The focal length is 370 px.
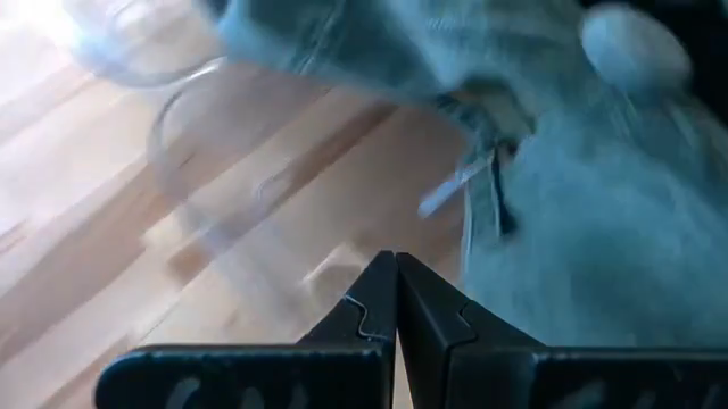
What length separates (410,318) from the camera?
0.276ft

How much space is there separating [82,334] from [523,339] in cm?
26.3

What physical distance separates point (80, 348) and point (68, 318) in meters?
0.020

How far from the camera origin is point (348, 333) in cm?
6.1

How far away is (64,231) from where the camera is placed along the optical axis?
234mm

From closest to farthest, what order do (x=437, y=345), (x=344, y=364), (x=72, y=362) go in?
1. (x=344, y=364)
2. (x=437, y=345)
3. (x=72, y=362)

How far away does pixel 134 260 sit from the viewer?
0.232 metres

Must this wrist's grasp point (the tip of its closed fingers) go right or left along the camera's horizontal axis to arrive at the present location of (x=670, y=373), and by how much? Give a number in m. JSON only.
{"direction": "right", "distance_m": 0.020}

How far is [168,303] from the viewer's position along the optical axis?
0.746ft

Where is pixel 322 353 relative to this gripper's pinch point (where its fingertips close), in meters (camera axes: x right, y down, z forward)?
(-0.014, -0.005, -0.074)

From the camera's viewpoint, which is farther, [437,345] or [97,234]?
[97,234]

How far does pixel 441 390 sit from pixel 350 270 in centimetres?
17.2

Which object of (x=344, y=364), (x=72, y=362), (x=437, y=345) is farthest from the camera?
(x=72, y=362)

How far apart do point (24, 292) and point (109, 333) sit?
6.0cm

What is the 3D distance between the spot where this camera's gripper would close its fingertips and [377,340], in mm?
51

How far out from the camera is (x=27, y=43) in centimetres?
25.6

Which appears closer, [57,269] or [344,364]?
[344,364]

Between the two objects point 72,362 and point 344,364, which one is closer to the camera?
point 344,364

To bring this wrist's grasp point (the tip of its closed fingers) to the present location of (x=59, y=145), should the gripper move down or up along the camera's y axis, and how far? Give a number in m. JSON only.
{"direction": "up", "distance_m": 0.060}

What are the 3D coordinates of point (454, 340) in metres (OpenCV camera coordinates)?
(0.014, 0.022, 0.060)

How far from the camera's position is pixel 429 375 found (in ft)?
0.233

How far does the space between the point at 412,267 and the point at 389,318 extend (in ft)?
0.089

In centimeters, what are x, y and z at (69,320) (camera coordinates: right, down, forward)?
(-18.2, 7.0, 22.4)

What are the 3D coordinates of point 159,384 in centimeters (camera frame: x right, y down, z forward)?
(-2.0, 1.7, 3.6)

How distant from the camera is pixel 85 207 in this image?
0.777ft

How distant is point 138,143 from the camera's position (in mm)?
246
